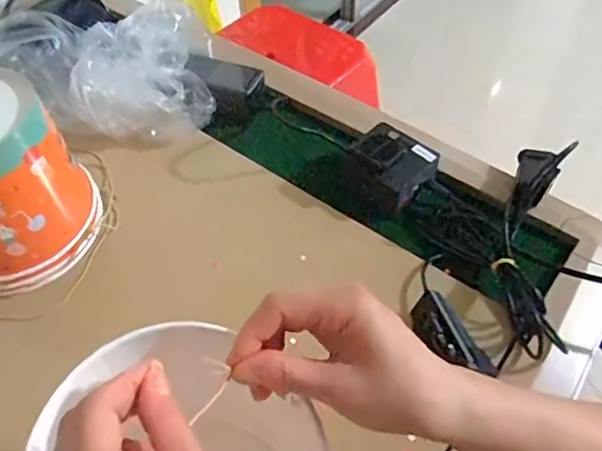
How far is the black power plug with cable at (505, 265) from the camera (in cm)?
50.6
